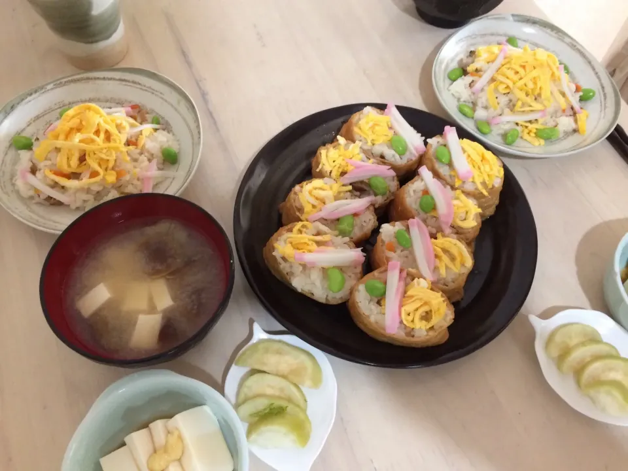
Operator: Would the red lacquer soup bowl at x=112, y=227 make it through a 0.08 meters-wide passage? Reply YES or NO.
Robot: NO
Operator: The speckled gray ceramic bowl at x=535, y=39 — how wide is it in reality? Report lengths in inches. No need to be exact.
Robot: 7 inches
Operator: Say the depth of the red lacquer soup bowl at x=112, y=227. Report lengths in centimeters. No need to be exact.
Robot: 46 centimeters
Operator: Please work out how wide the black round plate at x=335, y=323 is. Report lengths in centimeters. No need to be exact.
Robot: 23 centimeters
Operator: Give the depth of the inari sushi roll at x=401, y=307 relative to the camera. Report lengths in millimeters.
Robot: 466 millimeters
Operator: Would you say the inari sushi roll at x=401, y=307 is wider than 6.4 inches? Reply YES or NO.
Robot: NO
